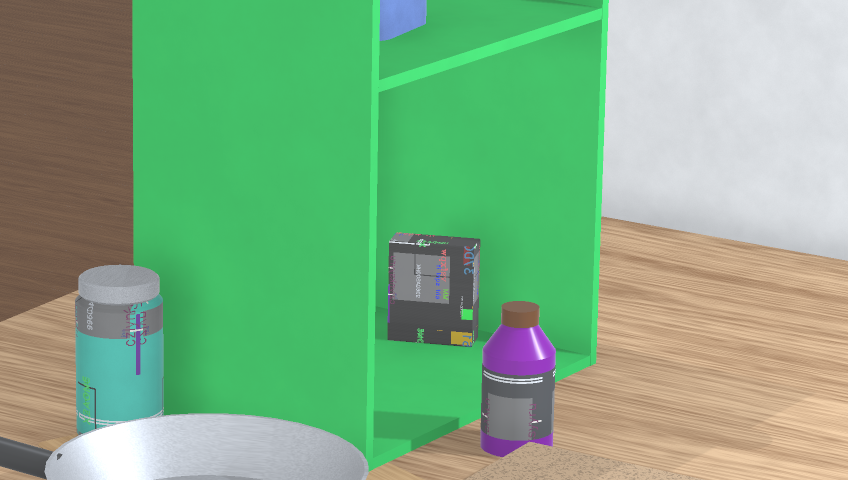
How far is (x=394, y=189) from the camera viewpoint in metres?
3.01

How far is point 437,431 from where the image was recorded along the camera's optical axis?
2751mm

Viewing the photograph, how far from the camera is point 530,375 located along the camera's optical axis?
2.69 metres

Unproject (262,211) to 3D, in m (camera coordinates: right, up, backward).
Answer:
(-0.126, 0.022, -2.674)

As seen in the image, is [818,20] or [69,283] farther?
[69,283]

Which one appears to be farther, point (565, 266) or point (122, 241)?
point (122, 241)

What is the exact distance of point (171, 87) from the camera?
2.70m

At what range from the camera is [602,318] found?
10.053 ft

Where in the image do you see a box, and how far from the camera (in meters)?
(433, 289), 2.939 meters

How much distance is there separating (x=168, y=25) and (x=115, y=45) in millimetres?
4633

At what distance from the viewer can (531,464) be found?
263.7 centimetres

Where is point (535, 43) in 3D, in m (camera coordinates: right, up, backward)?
(0.094, 0.165, -2.892)

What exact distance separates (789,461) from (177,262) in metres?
0.51

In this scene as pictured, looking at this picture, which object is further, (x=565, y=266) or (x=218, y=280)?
(x=565, y=266)

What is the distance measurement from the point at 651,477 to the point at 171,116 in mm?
472

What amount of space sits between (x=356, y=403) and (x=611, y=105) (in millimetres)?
764

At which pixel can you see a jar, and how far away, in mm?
(118, 346), 2686 mm

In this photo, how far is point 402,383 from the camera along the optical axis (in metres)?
2.85

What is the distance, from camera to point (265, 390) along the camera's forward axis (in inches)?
106.83
